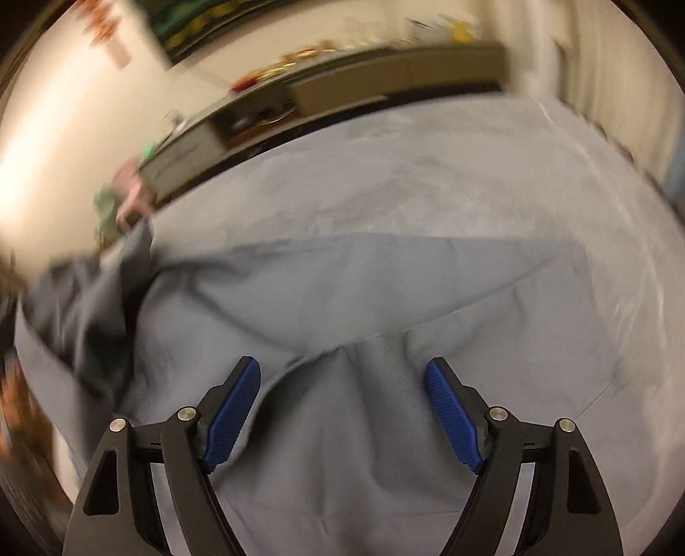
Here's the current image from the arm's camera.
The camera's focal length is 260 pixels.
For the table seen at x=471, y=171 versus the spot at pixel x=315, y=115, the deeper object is the spot at pixel x=315, y=115.
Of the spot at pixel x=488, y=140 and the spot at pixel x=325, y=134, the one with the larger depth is the spot at pixel x=325, y=134.
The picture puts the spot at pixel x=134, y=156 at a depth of 1378 mm.
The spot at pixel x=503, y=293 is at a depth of 158 mm.
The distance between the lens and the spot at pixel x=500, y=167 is 222 mm.
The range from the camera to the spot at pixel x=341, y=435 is 140 mm.
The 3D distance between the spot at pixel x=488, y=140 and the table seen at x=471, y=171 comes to 79 mm.
